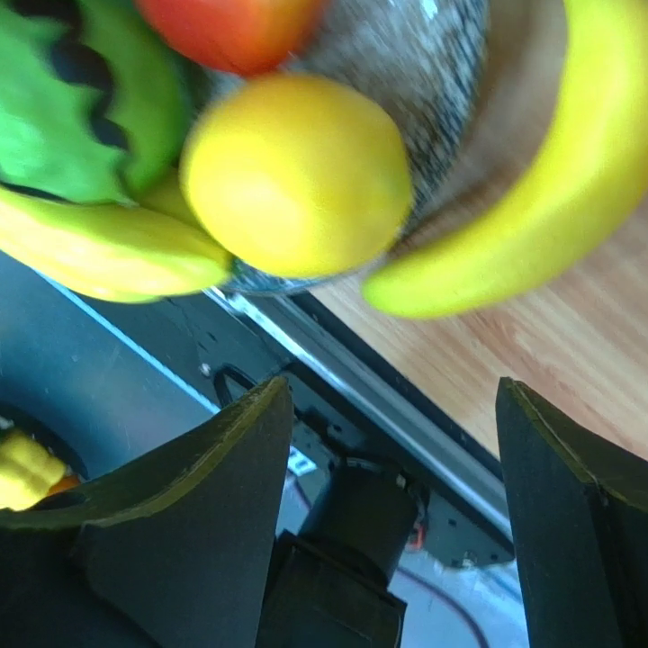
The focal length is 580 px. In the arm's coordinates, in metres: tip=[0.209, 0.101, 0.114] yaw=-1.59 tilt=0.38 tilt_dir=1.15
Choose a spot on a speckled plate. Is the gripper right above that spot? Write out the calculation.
Speckled plate: pixel (399, 48)
Going straight down, the gripper lands at: (467, 238)
Error right in the picture ~ -0.032 m
Error up in the picture ~ 0.054 m
Picture right, in the arm's axes = (cos(yaw), sin(yaw)) = (cos(-1.59), sin(-1.59)) = (-0.019, -1.000)
Picture up, in the arm's axes = (-sin(yaw), cos(yaw)) = (1.000, -0.019)
Move = error right * picture right + error up * picture up = -0.032 * (-0.019, -1.000) + 0.054 * (1.000, -0.019) = (0.055, 0.031) m
Goal = tip + move = (0.209, 0.101) + (0.055, 0.031) = (0.264, 0.132) m
Distance to move = sqrt(0.055**2 + 0.031**2) = 0.063 m
Lined up (within 0.02 m)? 0.063 >= 0.02, so no
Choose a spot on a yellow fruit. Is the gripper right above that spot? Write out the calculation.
Yellow fruit: pixel (295, 169)
Going straight down, the gripper lands at: (467, 238)
Error right in the picture ~ -0.044 m
Error up in the picture ~ 0.036 m
Picture right, in the arm's axes = (cos(yaw), sin(yaw)) = (cos(-1.59), sin(-1.59)) = (-0.019, -1.000)
Picture up, in the arm's axes = (-sin(yaw), cos(yaw)) = (1.000, -0.019)
Move = error right * picture right + error up * picture up = -0.044 * (-0.019, -1.000) + 0.036 * (1.000, -0.019) = (0.037, 0.043) m
Goal = tip + move = (0.209, 0.101) + (0.037, 0.043) = (0.246, 0.144) m
Distance to move = sqrt(0.037**2 + 0.043**2) = 0.057 m
Lined up (within 0.02 m)? 0.057 >= 0.02, so no
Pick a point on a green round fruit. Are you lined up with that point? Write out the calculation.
Green round fruit: pixel (51, 86)
Going straight down, the gripper lands at: (467, 238)
Error right in the picture ~ -0.119 m
Error up in the picture ~ 0.053 m
Picture right, in the arm's axes = (cos(yaw), sin(yaw)) = (cos(-1.59), sin(-1.59)) = (-0.019, -1.000)
Picture up, in the arm's axes = (-sin(yaw), cos(yaw)) = (1.000, -0.019)
Move = error right * picture right + error up * picture up = -0.119 * (-0.019, -1.000) + 0.053 * (1.000, -0.019) = (0.055, 0.118) m
Goal = tip + move = (0.209, 0.101) + (0.055, 0.118) = (0.264, 0.219) m
Distance to move = sqrt(0.055**2 + 0.118**2) = 0.130 m
Lined up (within 0.02 m)? 0.130 >= 0.02, so no
